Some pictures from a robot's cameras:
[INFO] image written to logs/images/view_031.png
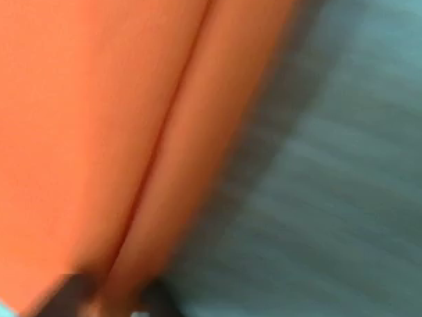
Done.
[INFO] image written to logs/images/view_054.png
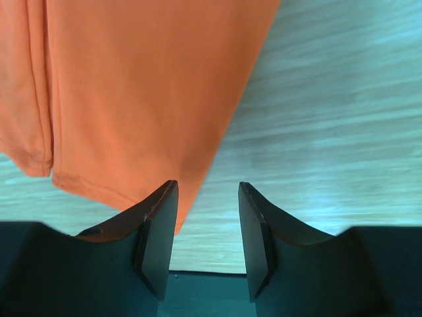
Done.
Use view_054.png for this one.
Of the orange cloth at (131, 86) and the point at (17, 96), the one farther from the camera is the point at (17, 96).
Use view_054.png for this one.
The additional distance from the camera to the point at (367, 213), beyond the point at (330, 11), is 5 cm.
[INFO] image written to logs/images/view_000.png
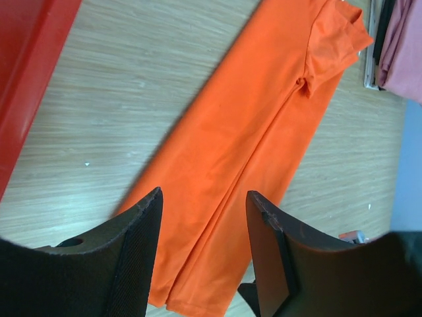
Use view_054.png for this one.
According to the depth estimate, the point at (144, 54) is 14 cm from the camera.
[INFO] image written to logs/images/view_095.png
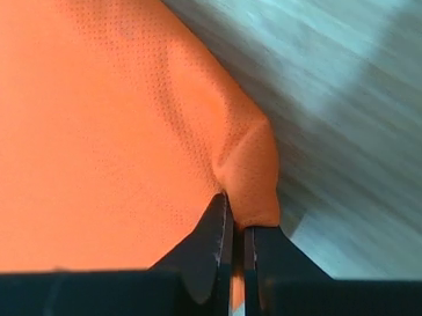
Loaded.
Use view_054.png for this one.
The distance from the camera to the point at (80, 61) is 15 cm.
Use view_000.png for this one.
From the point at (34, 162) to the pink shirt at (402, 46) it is 63 cm.
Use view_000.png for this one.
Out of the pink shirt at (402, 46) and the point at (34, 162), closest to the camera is the point at (34, 162).
